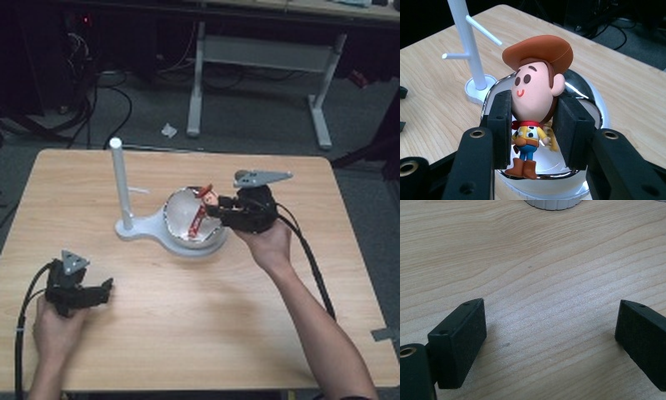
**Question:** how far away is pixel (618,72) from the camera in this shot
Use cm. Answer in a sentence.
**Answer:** Along the camera's viewing axis, pixel (618,72) is 34.6 cm out.

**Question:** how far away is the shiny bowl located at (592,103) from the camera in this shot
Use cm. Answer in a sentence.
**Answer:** Along the camera's viewing axis, the shiny bowl located at (592,103) is 15.7 cm out.

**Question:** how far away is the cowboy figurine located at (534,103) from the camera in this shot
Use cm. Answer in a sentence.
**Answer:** Along the camera's viewing axis, the cowboy figurine located at (534,103) is 9.1 cm out.

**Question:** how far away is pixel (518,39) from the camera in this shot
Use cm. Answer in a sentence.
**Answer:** Along the camera's viewing axis, pixel (518,39) is 42.7 cm out.

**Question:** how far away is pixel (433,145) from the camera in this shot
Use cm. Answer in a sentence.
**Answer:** Along the camera's viewing axis, pixel (433,145) is 25.6 cm out.

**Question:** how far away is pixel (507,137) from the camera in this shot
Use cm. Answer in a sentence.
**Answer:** Along the camera's viewing axis, pixel (507,137) is 7.5 cm out.

